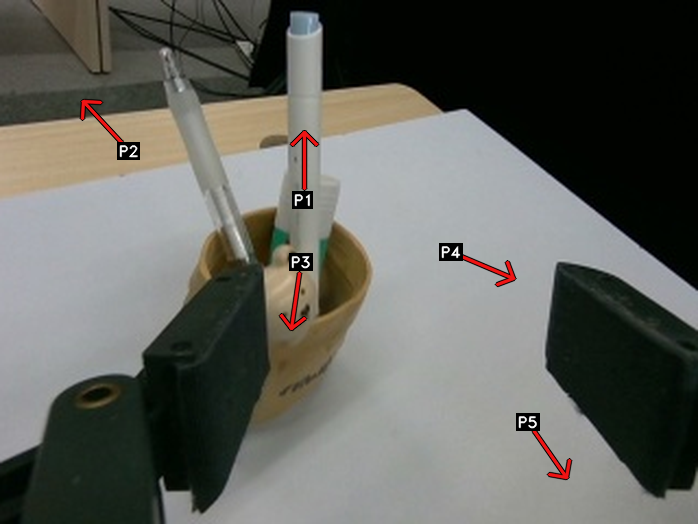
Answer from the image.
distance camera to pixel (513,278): 37.1cm
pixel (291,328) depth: 16.7cm
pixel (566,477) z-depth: 26.2cm
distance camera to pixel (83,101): 145.1cm
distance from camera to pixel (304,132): 17.8cm
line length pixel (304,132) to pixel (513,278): 25.1cm
